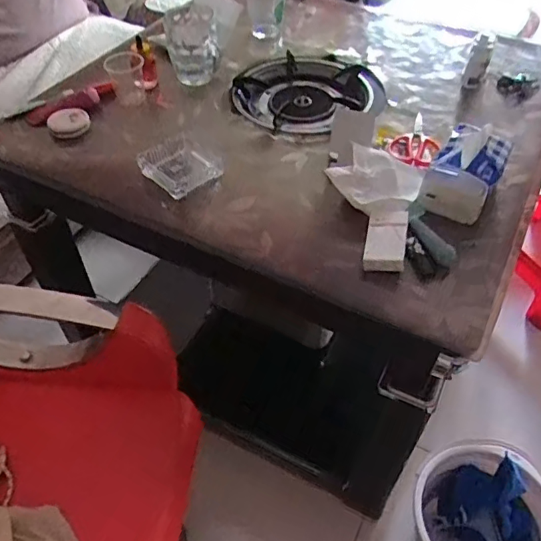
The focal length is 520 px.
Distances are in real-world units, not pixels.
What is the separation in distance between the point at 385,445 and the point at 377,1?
153.6 centimetres

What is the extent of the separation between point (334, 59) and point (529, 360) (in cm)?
103.8

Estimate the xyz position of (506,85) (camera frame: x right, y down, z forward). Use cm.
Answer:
(46.1, -36.2, 101.2)

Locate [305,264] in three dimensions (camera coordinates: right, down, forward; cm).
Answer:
(4.8, -0.8, 71.1)

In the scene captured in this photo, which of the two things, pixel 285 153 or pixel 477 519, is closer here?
pixel 285 153

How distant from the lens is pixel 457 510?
1.07m

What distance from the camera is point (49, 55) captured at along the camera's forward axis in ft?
5.59

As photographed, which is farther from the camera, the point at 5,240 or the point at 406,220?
the point at 5,240

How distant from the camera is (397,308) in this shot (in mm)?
666

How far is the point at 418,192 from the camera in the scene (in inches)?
30.61

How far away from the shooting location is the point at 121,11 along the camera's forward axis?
1918 millimetres

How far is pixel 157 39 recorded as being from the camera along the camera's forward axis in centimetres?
104.9

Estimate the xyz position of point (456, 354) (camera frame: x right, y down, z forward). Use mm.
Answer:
(228, 103, 634)

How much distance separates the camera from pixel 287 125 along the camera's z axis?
0.99m

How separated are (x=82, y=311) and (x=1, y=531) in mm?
326

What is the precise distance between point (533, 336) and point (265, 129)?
1.06 m

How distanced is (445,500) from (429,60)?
90.3cm

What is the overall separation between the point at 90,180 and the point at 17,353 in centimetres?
35.7

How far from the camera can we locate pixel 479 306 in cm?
68.3

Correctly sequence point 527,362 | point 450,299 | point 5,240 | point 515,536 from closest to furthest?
point 450,299 < point 515,536 < point 5,240 < point 527,362

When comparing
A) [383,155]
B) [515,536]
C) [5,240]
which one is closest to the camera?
[383,155]

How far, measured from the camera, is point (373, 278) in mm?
697

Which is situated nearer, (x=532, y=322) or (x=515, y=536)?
(x=515, y=536)
